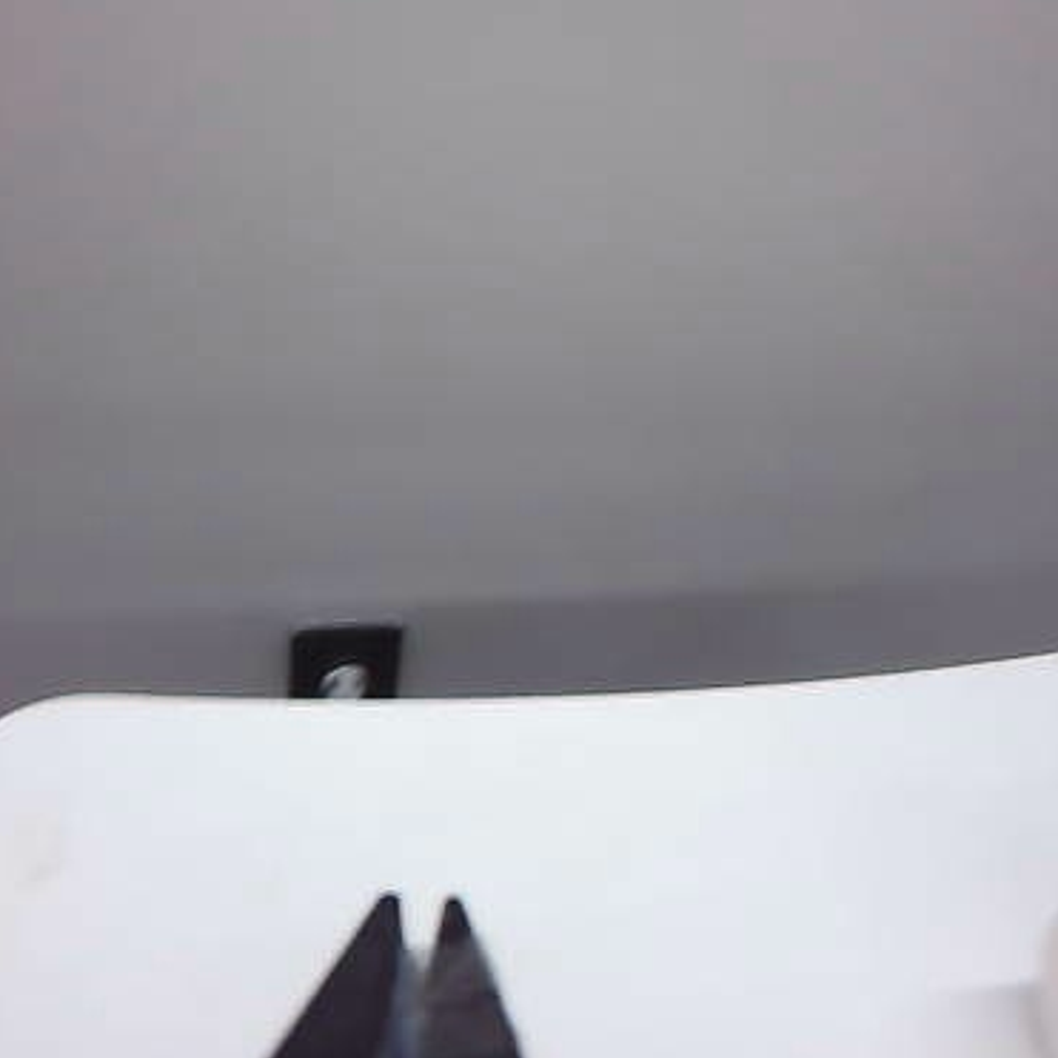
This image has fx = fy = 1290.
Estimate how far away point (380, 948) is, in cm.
8.9
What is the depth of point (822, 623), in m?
1.113
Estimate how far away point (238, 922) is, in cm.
47.6
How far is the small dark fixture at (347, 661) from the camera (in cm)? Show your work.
Actual size ≈ 8.8 cm
Opposite edges: (289, 661), (400, 661)
Size in the image = 400 − 289 = 111 px
Depth = focal length × actual size / size in the image = 1290 × 8.8 / 111 = 102.3 cm
